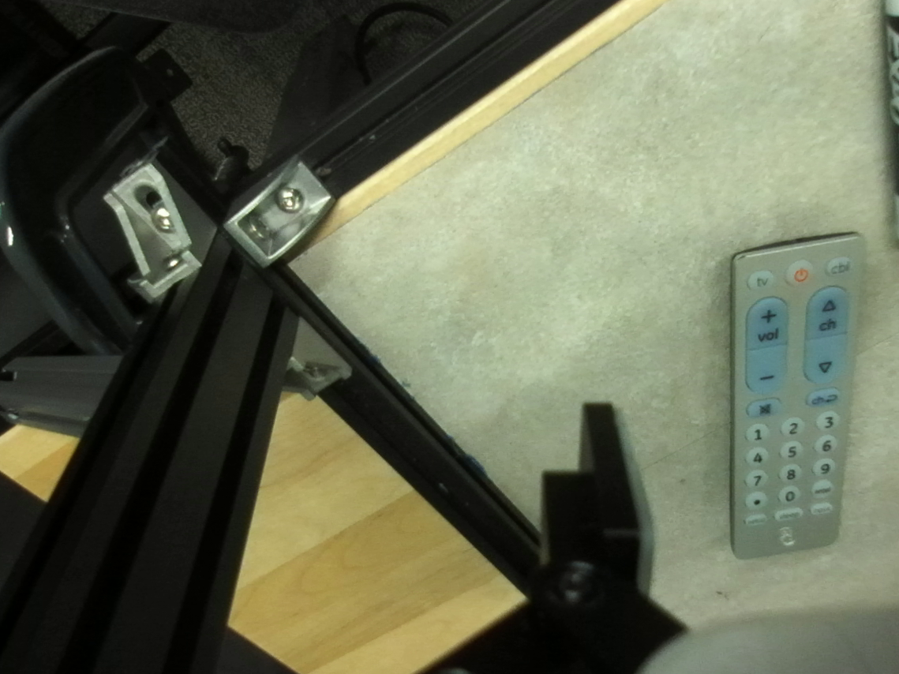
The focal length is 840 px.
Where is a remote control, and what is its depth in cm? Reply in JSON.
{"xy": [795, 276], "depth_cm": 30.8}
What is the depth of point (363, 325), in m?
0.324
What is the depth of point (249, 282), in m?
0.277
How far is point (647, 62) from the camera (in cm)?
27.6
